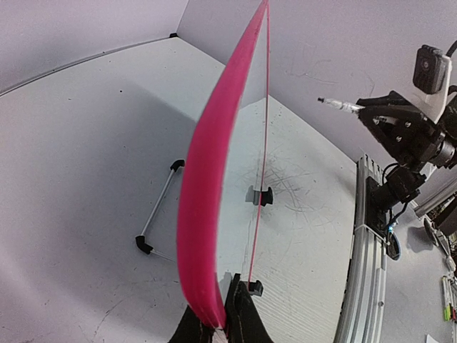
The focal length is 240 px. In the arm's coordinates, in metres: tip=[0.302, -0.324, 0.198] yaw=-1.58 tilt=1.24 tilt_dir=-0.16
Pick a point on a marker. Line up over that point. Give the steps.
Marker: pixel (348, 107)
Where the gripper would land: (154, 326)
Gap right in the picture ≈ 0.129 m
Gap up in the picture ≈ 0.175 m
Picture right, in the arm's axes = (cos(yaw), sin(yaw)) = (cos(-1.58), sin(-1.58)) = (-0.009, -1.000)
Picture up, in the arm's axes = (-sin(yaw), cos(yaw)) = (1.000, -0.009)
Move = gap right × picture right + gap up × picture up = 0.129 × (-0.009, -1.000) + 0.175 × (1.000, -0.009) = (0.174, -0.131) m
Target = tip + move = (0.302, -0.324) + (0.174, -0.131) = (0.476, -0.455) m
Distance to move = √(0.174² + (-0.131)²) = 0.218 m
Lined up before moving (within 0.02 m)? 0.218 ≥ 0.02, so no
